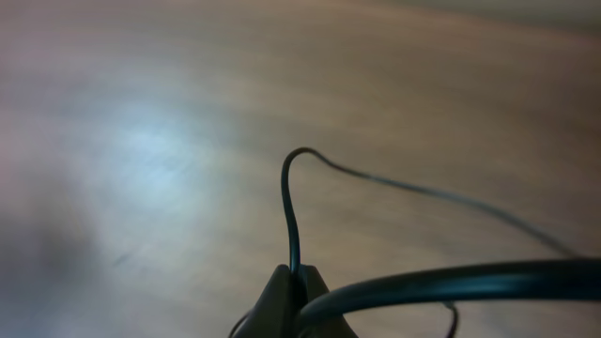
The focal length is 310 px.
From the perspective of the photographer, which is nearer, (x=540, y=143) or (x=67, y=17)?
(x=540, y=143)

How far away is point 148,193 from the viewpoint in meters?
0.358

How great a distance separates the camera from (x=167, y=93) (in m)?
0.387

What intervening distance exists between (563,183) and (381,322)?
0.239 metres

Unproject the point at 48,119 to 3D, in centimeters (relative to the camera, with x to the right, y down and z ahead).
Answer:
(-32.7, -6.4, 39.6)

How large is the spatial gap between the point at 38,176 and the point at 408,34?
19.48 inches

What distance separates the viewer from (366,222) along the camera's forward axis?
32.6cm

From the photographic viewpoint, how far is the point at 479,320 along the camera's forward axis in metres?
0.294

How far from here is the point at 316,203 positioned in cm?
33.6

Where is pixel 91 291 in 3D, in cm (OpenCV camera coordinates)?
(-23.1, 13.8, 33.8)

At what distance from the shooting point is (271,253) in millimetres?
328

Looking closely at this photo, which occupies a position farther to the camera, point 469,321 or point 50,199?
point 50,199

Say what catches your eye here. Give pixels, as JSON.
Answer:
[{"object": "thicker black arm cable", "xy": [451, 283]}, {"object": "thin cable", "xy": [287, 203]}]

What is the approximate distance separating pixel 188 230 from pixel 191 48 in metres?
0.235

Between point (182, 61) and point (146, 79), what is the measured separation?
52 millimetres

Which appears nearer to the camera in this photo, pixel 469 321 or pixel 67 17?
pixel 469 321

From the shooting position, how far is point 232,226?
0.340 m

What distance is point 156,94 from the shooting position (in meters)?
0.388
